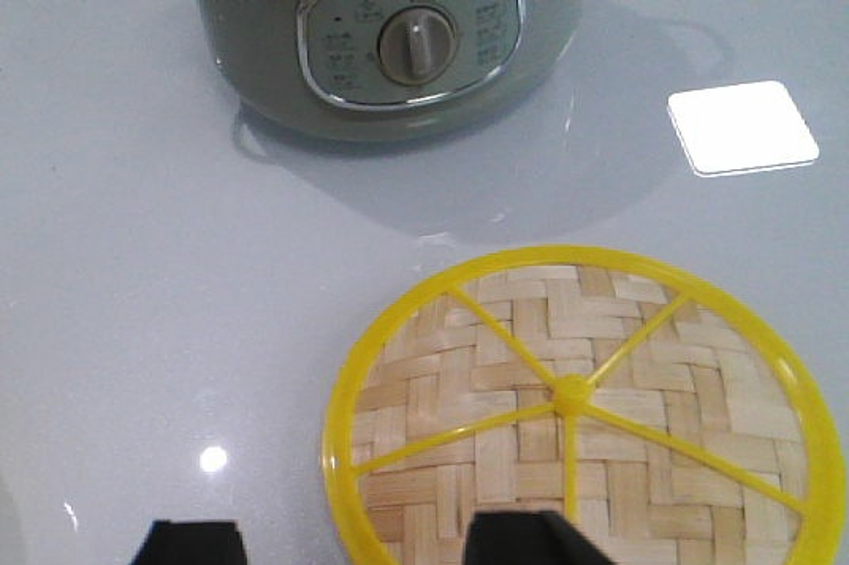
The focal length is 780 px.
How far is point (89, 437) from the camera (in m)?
0.402
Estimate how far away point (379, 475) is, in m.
0.340
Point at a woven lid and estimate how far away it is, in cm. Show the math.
Pixel: (509, 364)
Edge pixels: (323, 464), (836, 441)
Apparent span = √((836 − 323)² + (464 − 441)²) = 514 px
Actual span ≈ 21.5 cm
Depth = focal length × actual span ÷ apparent span = 780 × 21.5 ÷ 514 = 32.6 cm
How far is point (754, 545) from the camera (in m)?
0.302
